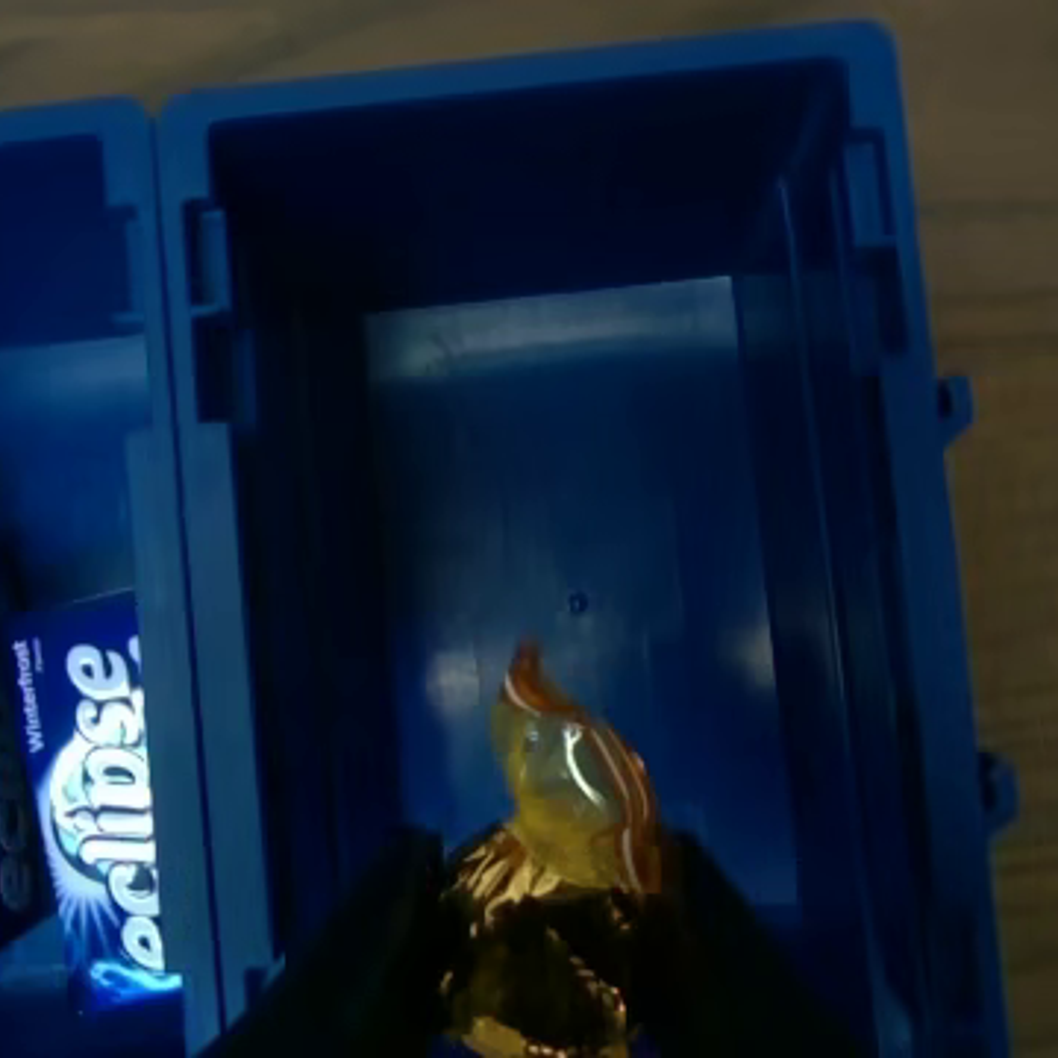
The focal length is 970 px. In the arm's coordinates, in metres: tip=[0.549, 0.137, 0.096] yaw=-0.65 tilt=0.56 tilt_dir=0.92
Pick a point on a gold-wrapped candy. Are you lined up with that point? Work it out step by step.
Gold-wrapped candy: pixel (568, 792)
Spot straight below the gripper: (565, 833)
Offset right in the picture: about 0.001 m
Offset up in the picture: about 0.009 m
Picture right, in the arm's axes = (cos(yaw), sin(yaw)) = (cos(-0.65), sin(-0.65)) = (0.796, -0.605)
Picture up, in the arm's axes = (-sin(yaw), cos(yaw)) = (0.605, 0.796)
Move = offset right * picture right + offset up * picture up = 0.001 * (0.796, -0.605) + 0.009 * (0.605, 0.796) = (0.006, 0.007) m
Target = tip + move = (0.549, 0.137) + (0.006, 0.007) = (0.555, 0.144) m
Length of the move = sqrt(0.006^2 + 0.007^2) = 0.009 m
Lined up (within 0.02 m)? 0.009 < 0.02, so yes
